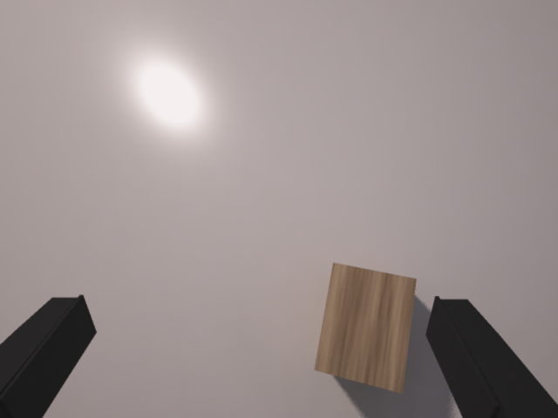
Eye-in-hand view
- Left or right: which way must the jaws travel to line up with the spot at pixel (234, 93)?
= left
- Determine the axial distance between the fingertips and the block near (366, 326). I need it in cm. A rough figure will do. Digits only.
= 2
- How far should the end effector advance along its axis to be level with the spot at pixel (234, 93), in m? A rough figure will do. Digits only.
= 0.14
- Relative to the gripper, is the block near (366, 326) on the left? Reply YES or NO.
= NO
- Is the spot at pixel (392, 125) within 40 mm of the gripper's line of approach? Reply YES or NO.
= NO
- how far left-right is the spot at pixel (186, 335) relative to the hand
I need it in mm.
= left 43
